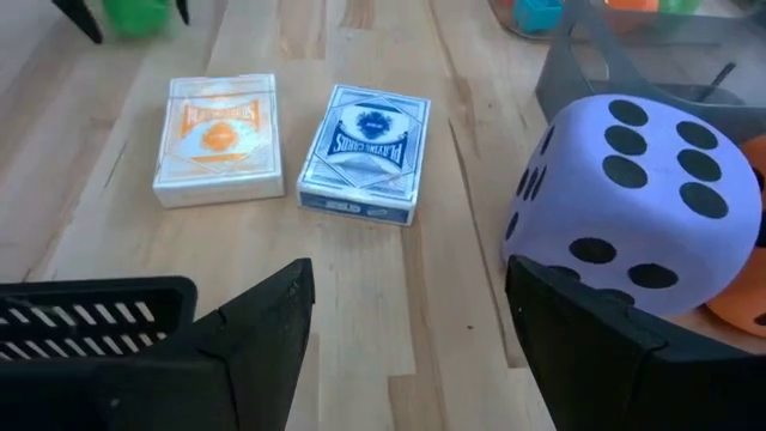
[request] From the wrist camera, does the purple die show up left or right of the gripper? Use a full sentence.
[reply] The lateral correction needed for the purple die is to the right.
[request] How far is the blue card pack seen at x=364, y=151 from the end of the gripper fingers? I need it in centimetres. Use a full sentence.
[reply] Distance from the claw tips to the blue card pack seen at x=364, y=151 is estimated at 13.5 cm.
[request] how far left-right is the orange card pack seen at x=222, y=137 relative to the hand
I need it in centimetres. Use a full sentence.
[reply] The side offset from the fingertips to the orange card pack seen at x=222, y=137 works out to 10.4 cm left.
[request] Quick check: fingertips to the orange card pack seen at x=222, y=137, along the approach axis, how far? I need it in centimetres. Use a full sentence.
[reply] The along-axis distance from the fingertips to the orange card pack seen at x=222, y=137 works out to 13.3 cm.
[request] From the camera, how far is the purple die? I need it in centimetres. Use a full sentence.
[reply] From the viewpoint of this photo, the purple die is 14.3 cm away.
